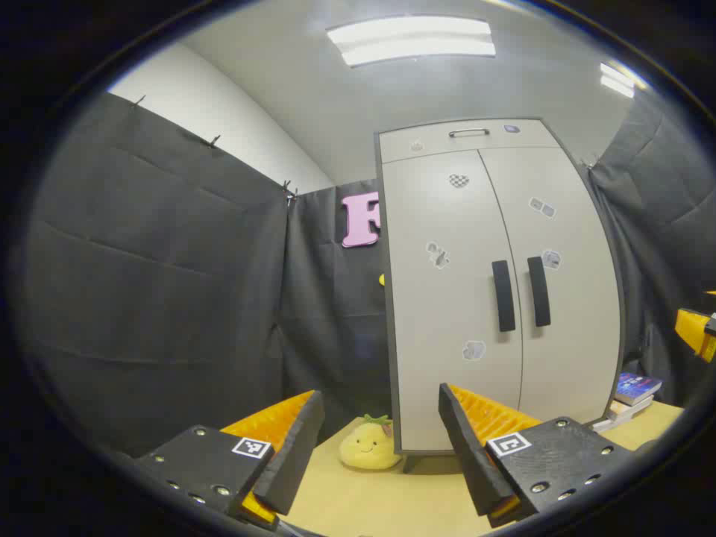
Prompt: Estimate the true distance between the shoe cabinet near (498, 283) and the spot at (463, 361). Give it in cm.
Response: My estimate is 18.9 cm.

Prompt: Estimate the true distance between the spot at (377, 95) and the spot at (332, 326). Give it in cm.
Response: My estimate is 219.5 cm.

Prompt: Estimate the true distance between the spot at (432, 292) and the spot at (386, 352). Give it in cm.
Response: My estimate is 70.3 cm.

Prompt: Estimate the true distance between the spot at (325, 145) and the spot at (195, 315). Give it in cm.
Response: My estimate is 243.5 cm.

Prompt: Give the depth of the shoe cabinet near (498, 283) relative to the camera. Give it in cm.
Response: 38.3 cm or so.

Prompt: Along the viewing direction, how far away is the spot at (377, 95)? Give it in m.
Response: Around 1.640 m.

